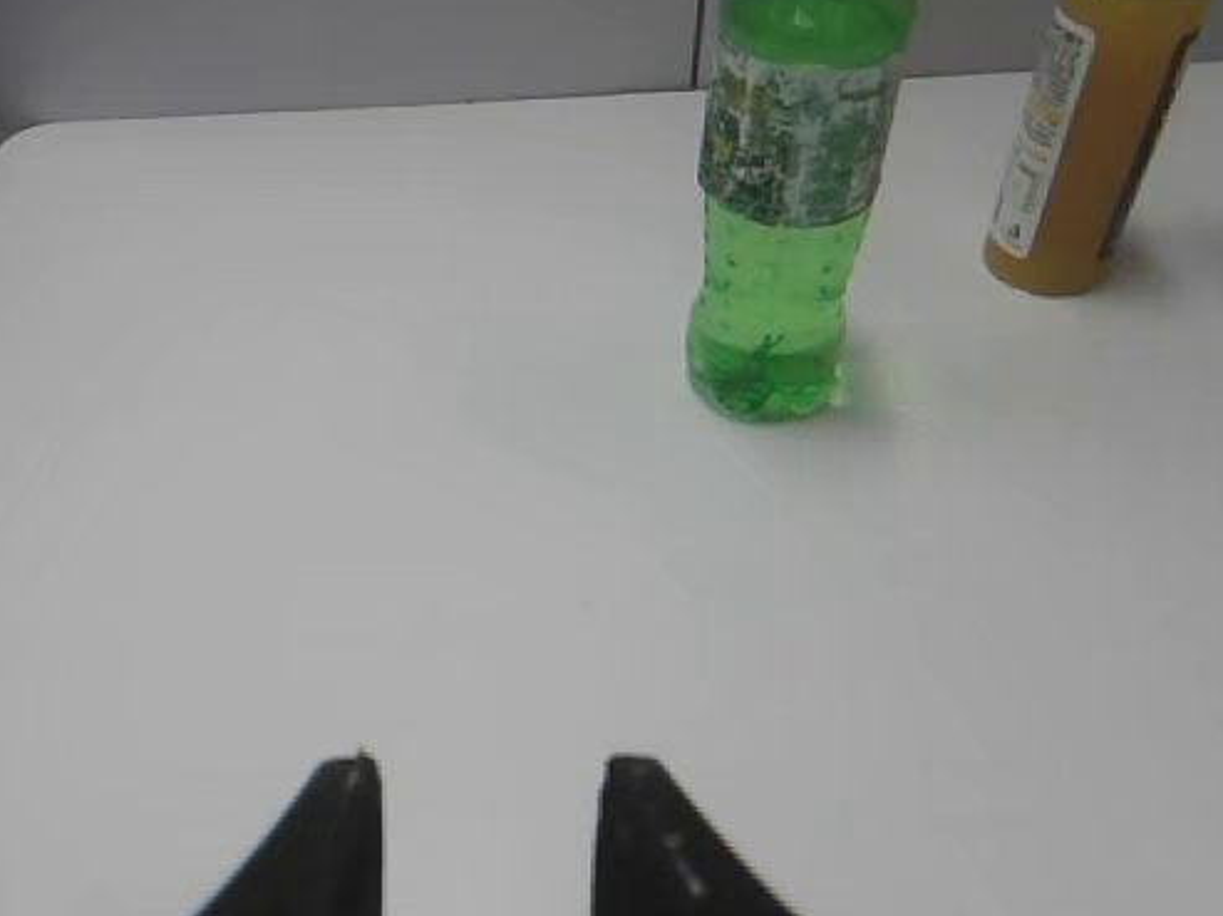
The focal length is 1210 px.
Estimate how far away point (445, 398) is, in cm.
49.1
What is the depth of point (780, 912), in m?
0.09
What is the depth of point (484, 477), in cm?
46.0
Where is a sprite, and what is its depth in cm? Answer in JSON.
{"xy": [780, 214], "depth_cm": 40.5}
